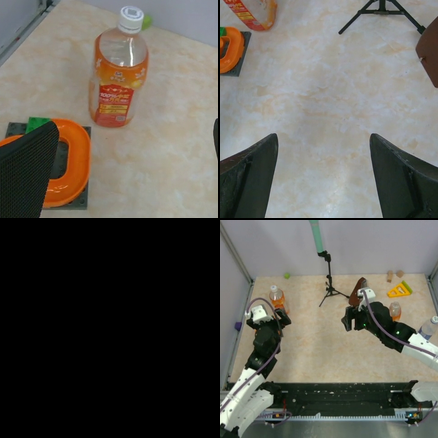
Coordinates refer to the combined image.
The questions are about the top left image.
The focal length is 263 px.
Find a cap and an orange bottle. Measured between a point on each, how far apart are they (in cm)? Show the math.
Cap: pixel (130, 19), depth ≈ 30.9 cm
Orange bottle: pixel (118, 81), depth ≈ 34.2 cm
Offset across the image ≈ 7.4 cm
Depth offset = 34.2 − 30.9 = 3.3 cm
Total distance = √(offset across the image² + depth offset²) = √(7.4² + 3.3²) = 8.1 cm
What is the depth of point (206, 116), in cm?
50.3
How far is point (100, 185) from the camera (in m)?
0.382
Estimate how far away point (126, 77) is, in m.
0.340
